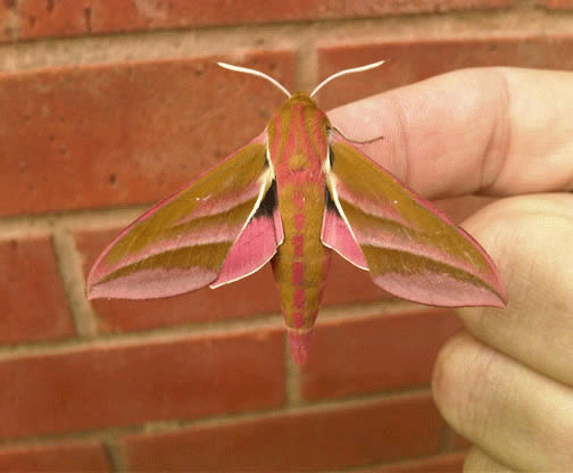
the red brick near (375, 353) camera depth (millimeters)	594
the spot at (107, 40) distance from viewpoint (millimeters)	460
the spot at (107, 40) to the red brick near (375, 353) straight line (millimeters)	275
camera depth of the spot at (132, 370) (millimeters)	567
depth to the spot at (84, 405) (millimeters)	584
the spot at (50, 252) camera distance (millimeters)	505
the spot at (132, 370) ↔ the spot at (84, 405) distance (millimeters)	47
